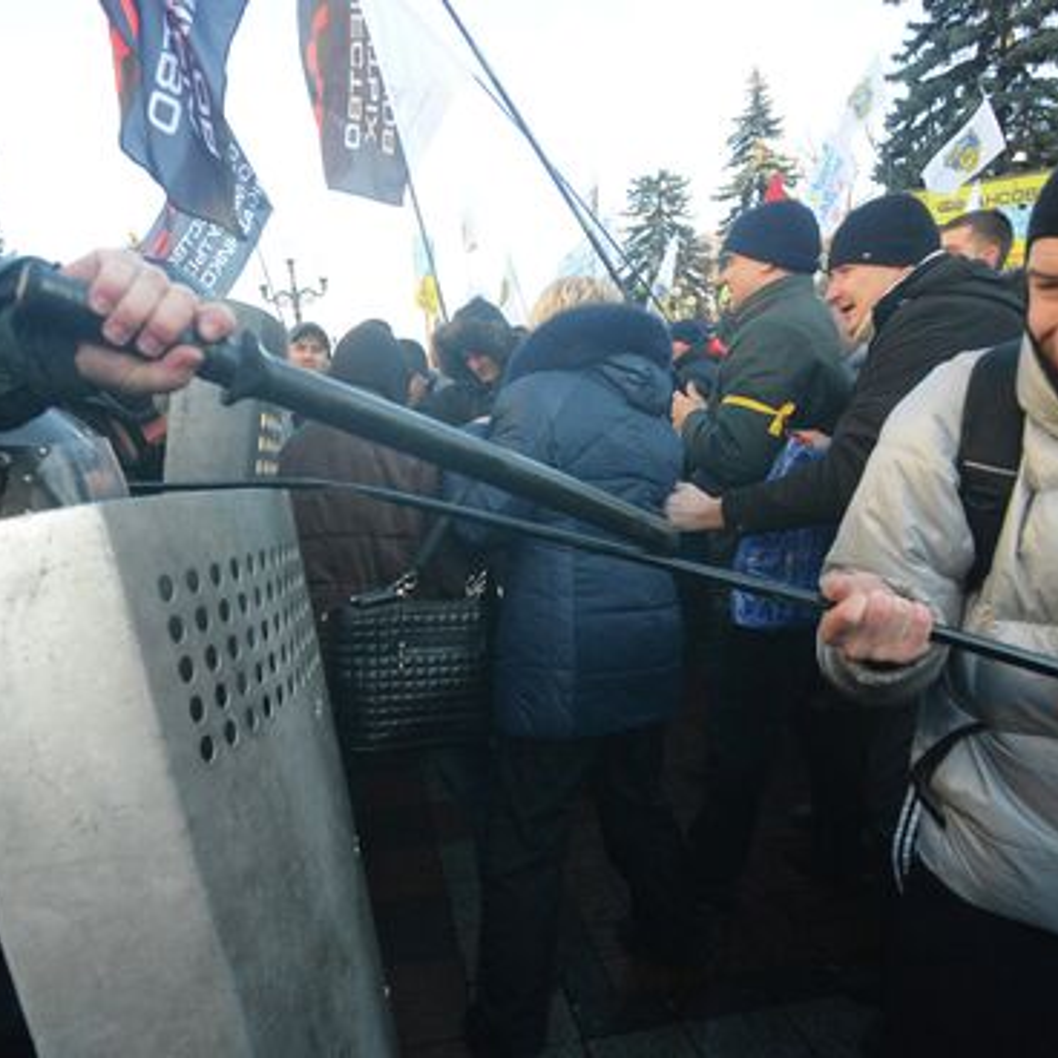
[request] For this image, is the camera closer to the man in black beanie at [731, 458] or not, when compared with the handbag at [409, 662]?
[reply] No
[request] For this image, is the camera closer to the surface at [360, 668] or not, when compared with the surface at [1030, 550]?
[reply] No
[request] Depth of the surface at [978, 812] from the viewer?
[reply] Roughly 102 centimeters
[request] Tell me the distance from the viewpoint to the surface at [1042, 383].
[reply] Roughly 99 centimeters
